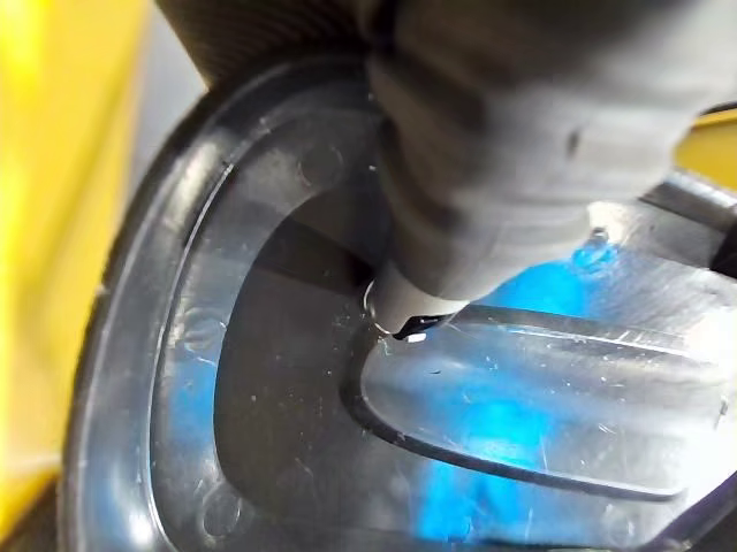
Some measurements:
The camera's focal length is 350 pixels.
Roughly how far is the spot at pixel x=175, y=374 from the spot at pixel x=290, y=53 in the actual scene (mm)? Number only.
83
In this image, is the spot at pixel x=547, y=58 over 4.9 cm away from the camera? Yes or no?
yes
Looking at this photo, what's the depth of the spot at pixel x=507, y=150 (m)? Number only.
0.078
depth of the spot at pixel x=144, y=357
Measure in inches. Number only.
2.9
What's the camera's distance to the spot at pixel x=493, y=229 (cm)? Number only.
6.2
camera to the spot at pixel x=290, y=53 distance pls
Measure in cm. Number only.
7.9
